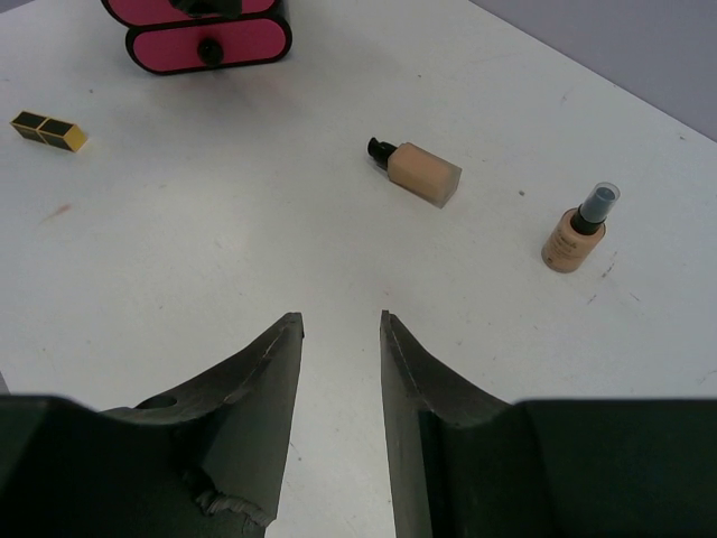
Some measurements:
distance camera the spot at pixel x=553, y=118
[cm] Round it. Tell me briefly.

50 centimetres.

How far is the spot at pixel x=255, y=326 from the spot at pixel x=553, y=118? [cm] Round it. Tell me briefly.

Around 40 centimetres.

Please compute the straight-line distance between the spot at pixel x=63, y=181 and the spot at pixel x=24, y=179. [cm] Round it. Answer in a sentence.

The distance is about 4 centimetres.

The spot at pixel x=180, y=378 is how far from the camera? [cm] Round it. Tell me briefly.

Maybe 36 centimetres.

distance from camera to the spot at pixel x=27, y=151? [cm] Round it. Tell me briefly.

Estimated at 49 centimetres.

Estimate the true distance between the spot at pixel x=27, y=151 and the spot at pixel x=30, y=411. [cm] Round it. Answer in a sentence.

I get 60 centimetres.

What's the camera's distance to the spot at pixel x=63, y=181? [cm] Round it. Tell me briefly.

47 centimetres from the camera.

Depth reading at the spot at pixel x=30, y=411? [cm] Round it. Tell me briefly.

Close to 3 centimetres.

